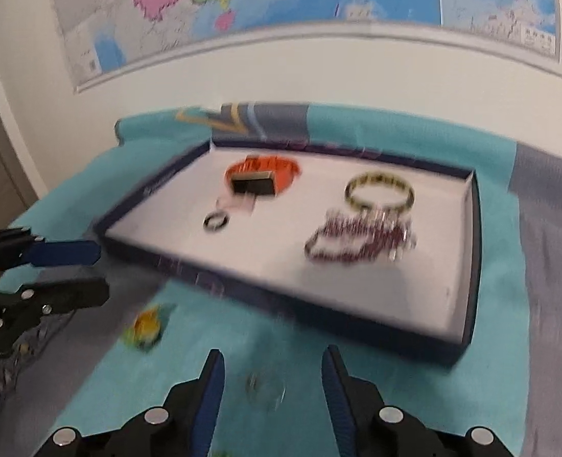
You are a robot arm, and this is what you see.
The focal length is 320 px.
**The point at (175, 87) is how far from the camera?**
approximately 19.1 inches

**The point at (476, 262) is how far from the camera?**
approximately 6.4 inches

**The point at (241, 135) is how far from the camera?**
approximately 17.8 inches

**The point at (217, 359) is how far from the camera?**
approximately 4.2 inches

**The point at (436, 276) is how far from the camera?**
approximately 7.6 inches

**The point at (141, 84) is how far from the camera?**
approximately 20.3 inches

